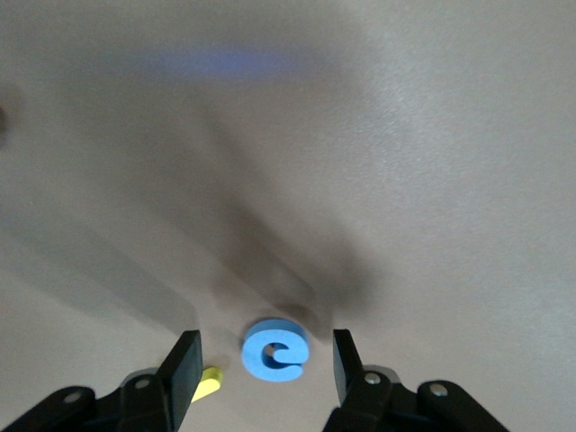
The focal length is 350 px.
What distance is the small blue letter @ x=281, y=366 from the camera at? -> Roughly 16.0 cm
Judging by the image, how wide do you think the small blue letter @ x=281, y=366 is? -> Roughly 2.9 cm
